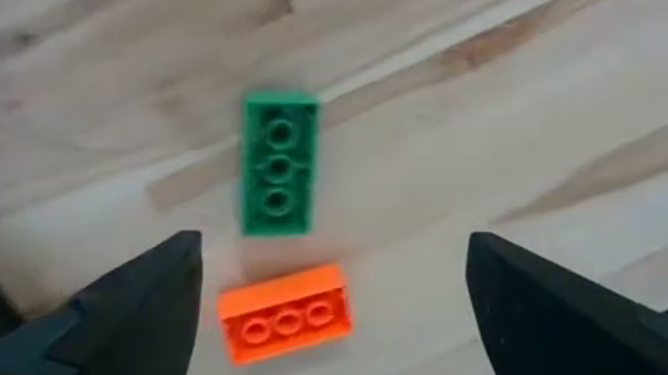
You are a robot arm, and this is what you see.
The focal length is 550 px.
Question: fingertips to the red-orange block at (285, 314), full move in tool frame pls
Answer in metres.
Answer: It's 0.02 m to the left, 0.11 m down and 0.14 m forward.

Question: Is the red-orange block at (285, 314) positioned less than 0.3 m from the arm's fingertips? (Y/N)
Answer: Y

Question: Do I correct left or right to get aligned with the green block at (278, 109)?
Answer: Left, no doubt.

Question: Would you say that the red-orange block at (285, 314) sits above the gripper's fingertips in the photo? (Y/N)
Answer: N.

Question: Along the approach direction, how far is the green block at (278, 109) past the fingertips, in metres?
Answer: I'd say 0.13 m.

